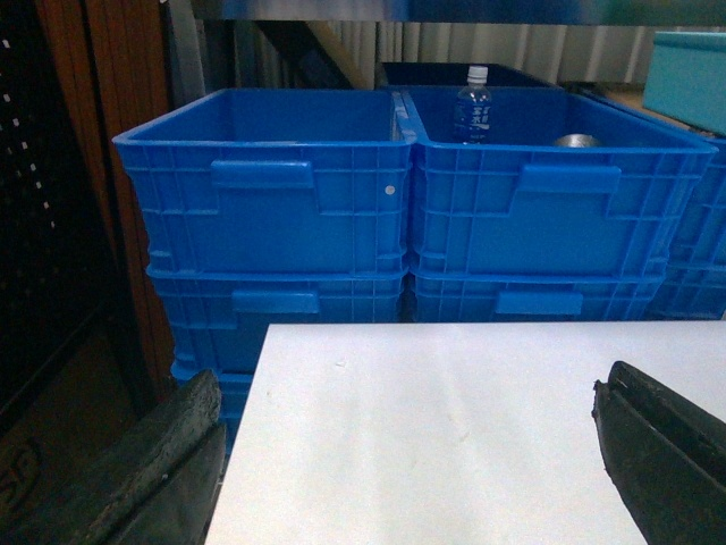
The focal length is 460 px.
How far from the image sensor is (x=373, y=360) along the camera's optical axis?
0.496 metres

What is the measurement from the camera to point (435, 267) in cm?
54.6

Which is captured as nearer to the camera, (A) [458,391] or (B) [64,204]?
(A) [458,391]

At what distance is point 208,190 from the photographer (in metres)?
0.482

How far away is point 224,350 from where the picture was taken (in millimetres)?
596

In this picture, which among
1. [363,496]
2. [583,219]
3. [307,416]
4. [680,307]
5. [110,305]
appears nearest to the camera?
[363,496]

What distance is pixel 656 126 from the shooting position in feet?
1.884

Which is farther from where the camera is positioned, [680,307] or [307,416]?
[680,307]

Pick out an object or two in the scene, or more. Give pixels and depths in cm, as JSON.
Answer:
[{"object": "dark wooden panel", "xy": [79, 204], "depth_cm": 87.7}]

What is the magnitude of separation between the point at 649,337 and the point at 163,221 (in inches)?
22.49

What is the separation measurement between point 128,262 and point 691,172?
103.8 cm

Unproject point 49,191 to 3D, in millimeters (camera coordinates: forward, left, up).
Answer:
(799, 568, 161)

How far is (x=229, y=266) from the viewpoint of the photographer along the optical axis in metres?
0.532

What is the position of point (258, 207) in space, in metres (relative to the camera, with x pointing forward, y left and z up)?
(0.494, 0.123, 0.081)

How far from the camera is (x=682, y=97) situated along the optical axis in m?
0.584

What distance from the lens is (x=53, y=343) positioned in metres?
0.826

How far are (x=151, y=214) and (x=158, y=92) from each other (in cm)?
42.9

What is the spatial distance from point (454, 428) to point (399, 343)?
130 millimetres
